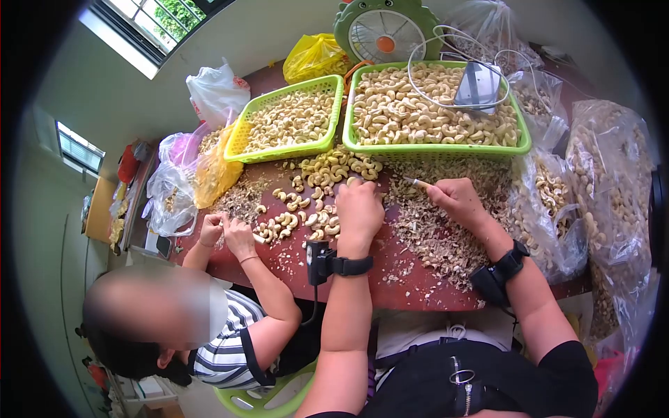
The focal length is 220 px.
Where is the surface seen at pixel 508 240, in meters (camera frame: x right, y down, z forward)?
(0.256, 0.032, 0.252)

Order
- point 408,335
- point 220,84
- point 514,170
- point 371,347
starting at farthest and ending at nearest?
point 220,84
point 371,347
point 408,335
point 514,170

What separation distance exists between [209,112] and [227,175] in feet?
1.223

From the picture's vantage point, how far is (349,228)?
0.313 m

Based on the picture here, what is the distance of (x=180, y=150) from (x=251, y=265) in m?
0.705

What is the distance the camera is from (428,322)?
41.3 cm

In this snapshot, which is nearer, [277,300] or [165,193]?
[277,300]

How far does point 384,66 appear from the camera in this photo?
405 mm

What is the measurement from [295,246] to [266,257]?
76 mm

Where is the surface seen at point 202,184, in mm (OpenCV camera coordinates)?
(-444, -112, 579)

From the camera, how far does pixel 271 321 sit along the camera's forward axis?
0.357 meters

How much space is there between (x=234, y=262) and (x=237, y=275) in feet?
0.123

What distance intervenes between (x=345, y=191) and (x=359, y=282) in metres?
0.146

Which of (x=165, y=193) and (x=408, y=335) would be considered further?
(x=165, y=193)

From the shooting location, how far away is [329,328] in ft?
1.001

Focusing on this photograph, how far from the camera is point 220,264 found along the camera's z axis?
19.64 inches

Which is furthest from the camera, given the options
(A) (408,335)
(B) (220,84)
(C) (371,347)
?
(B) (220,84)

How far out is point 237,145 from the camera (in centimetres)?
54.1

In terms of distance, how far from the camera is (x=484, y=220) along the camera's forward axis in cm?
26.9

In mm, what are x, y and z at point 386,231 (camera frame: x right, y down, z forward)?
(84, 21, 385)

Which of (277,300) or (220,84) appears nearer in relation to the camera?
(277,300)

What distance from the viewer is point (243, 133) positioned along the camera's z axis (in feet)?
1.825

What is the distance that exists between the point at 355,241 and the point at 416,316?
272 millimetres
